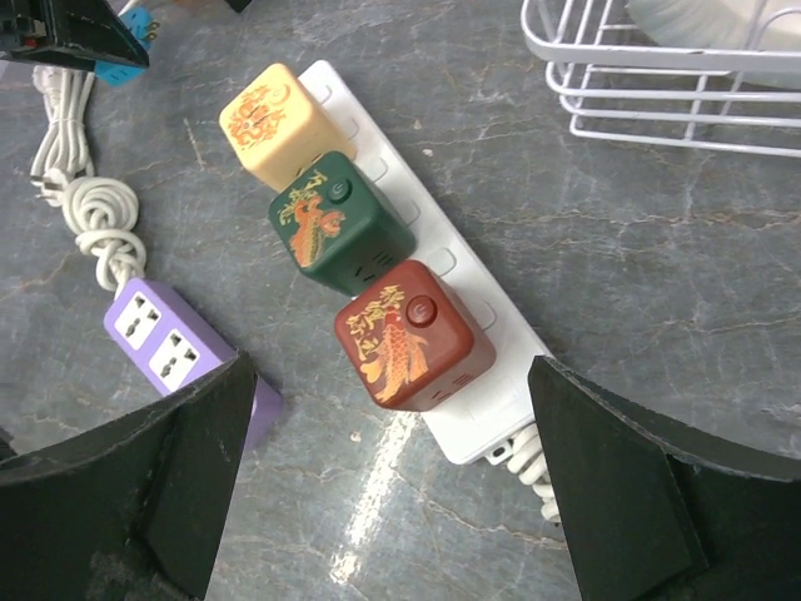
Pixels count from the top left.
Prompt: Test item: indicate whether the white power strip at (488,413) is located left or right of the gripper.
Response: Right

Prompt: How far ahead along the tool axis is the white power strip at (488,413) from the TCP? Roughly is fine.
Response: 4 centimeters

